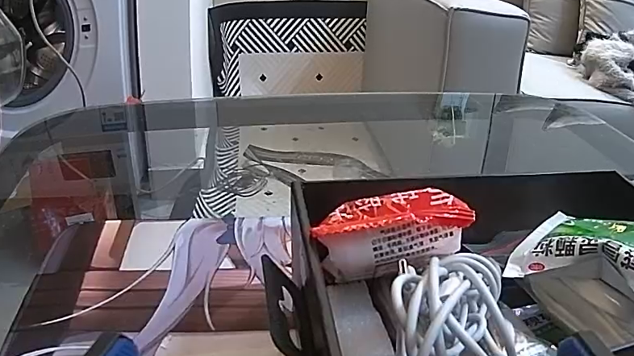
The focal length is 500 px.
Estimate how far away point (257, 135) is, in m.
0.490
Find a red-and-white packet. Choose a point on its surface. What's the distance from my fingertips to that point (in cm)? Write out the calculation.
Where the fingertips would meet: at (348, 320), depth ≈ 13.1 cm
Red-and-white packet: at (363, 235), depth ≈ 17.9 cm
Forward = object depth - fingertip depth = 17.9 - 13.1 = 4.8 cm
Right of the fingertips ≈ 0.5 cm
Down from the fingertips ≈ -1.9 cm
Straight-line distance = sqrt(forward^2 + right^2 + down^2) = sqrt(4.8^2 + 0.5^2 + (-1.9)^2) = 5.2 cm
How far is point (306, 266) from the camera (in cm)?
17.3
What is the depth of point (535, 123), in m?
0.613
